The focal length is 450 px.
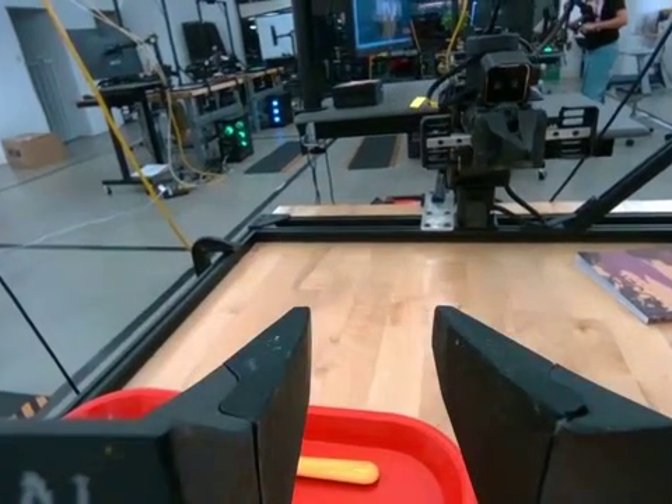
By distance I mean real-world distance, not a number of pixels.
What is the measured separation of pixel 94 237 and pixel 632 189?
3.982 m

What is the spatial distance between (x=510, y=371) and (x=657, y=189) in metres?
3.729

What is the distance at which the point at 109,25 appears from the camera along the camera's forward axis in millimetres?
4632

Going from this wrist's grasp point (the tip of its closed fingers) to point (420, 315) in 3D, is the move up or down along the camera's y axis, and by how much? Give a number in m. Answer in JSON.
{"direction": "down", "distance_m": 0.057}

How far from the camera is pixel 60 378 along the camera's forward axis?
213.1 cm

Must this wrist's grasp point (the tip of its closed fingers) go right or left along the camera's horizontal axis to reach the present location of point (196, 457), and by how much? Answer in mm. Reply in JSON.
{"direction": "left", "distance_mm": 21}

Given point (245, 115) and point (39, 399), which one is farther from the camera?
point (245, 115)

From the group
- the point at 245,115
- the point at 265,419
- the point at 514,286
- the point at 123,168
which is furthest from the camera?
the point at 245,115

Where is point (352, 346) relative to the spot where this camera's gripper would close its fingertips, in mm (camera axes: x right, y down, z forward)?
(9, 86, 399)

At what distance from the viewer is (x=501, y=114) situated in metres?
0.488

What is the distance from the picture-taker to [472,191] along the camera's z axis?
0.703 metres

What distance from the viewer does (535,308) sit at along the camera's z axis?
0.538m

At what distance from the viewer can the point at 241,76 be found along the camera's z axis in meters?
6.191

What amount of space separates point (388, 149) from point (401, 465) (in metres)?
4.908

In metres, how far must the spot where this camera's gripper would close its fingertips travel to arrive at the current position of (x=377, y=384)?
0.358

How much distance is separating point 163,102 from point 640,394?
19.008ft

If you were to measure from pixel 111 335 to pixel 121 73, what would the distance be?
3544mm

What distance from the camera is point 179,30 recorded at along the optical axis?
5.530 m

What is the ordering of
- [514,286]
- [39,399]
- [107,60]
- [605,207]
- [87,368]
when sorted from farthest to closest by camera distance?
[107,60] > [87,368] > [39,399] > [605,207] > [514,286]

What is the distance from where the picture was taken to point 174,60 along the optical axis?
5.411 m

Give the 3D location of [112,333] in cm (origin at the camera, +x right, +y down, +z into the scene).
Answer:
(-120.2, 44.1, 240.6)

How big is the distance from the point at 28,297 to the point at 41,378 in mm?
996

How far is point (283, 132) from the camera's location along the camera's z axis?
7.120 metres

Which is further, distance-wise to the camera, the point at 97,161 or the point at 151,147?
the point at 97,161

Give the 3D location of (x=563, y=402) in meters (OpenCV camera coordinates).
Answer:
(0.031, 0.021, 0.062)

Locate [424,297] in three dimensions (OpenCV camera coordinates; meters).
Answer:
(0.114, 0.059, 0.587)

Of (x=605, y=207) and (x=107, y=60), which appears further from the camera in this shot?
(x=107, y=60)
